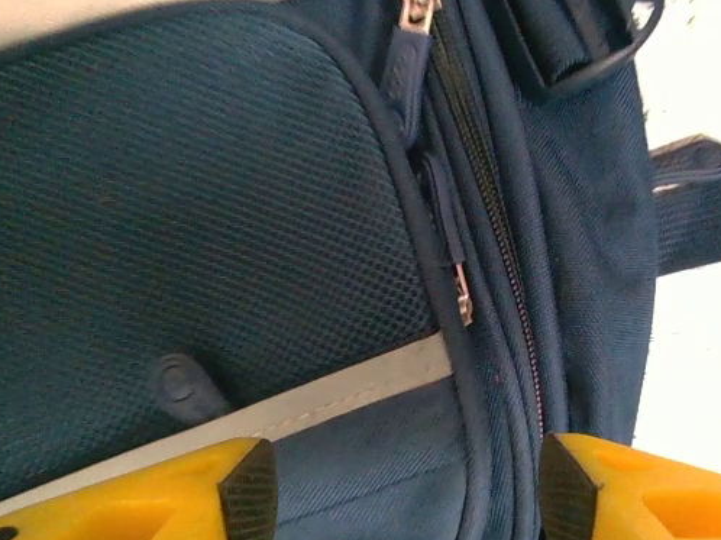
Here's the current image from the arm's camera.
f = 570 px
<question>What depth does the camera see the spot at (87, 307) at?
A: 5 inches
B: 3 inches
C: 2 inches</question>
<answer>A</answer>
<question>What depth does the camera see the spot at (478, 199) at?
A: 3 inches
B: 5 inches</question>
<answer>B</answer>
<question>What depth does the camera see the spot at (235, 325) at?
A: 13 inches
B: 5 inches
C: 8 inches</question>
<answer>B</answer>
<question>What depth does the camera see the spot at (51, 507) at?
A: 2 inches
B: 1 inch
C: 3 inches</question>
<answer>C</answer>
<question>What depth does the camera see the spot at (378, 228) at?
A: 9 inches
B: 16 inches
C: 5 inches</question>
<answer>C</answer>
